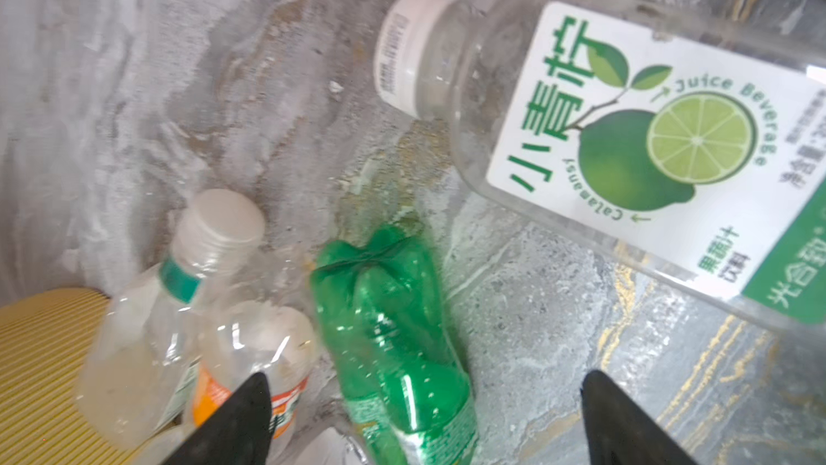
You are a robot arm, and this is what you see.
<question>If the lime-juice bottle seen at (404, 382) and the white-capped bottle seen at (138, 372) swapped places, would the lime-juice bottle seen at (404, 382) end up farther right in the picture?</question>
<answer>no</answer>
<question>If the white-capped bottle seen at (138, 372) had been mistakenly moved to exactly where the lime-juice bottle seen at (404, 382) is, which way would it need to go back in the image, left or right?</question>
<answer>left</answer>
